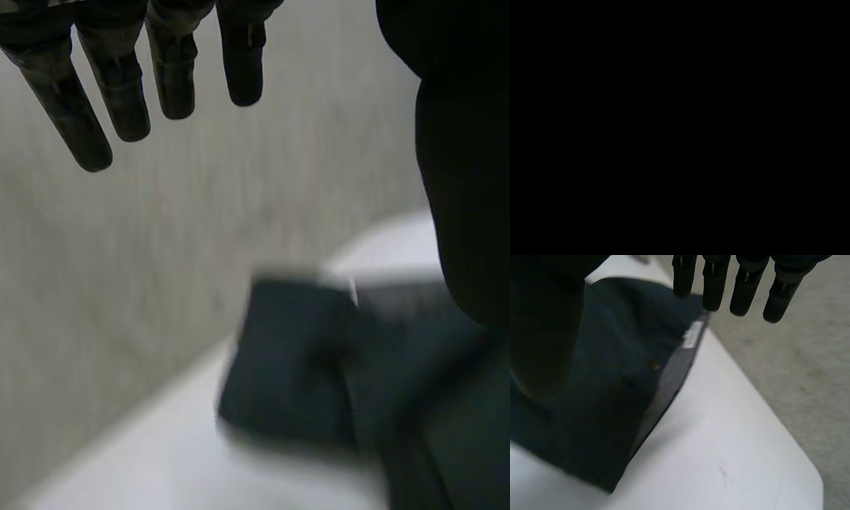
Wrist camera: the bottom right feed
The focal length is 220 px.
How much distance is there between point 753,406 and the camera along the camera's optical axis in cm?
60.1

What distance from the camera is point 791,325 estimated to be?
0.608 m

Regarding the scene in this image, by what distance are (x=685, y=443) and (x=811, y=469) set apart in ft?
1.540

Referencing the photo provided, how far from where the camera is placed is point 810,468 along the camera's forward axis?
61.6cm

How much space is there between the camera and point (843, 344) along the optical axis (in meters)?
0.555

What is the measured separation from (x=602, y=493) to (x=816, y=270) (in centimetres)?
66.7

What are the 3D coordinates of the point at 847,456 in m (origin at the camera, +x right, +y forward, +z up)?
(0.450, 0.597, -0.200)

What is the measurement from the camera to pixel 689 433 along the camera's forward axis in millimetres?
360

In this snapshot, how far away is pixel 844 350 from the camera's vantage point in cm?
55.6

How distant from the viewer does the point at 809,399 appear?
61.9 centimetres

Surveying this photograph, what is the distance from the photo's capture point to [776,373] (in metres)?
0.654

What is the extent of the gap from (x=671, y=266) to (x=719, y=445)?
0.660m

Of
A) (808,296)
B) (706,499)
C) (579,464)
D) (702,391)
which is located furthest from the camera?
(808,296)

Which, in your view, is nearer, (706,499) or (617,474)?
(617,474)

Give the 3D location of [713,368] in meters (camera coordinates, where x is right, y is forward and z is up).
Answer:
(0.086, 0.566, 0.035)

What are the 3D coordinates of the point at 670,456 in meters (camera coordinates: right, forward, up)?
(-0.013, 0.308, -0.103)

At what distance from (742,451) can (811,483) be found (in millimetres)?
273

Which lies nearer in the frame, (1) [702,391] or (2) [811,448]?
(1) [702,391]

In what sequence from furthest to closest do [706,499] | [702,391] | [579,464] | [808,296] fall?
1. [808,296]
2. [702,391]
3. [706,499]
4. [579,464]

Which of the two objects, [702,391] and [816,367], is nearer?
[702,391]

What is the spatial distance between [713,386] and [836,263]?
422 millimetres

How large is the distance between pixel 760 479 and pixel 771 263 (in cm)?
55.4

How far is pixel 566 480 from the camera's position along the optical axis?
209 millimetres
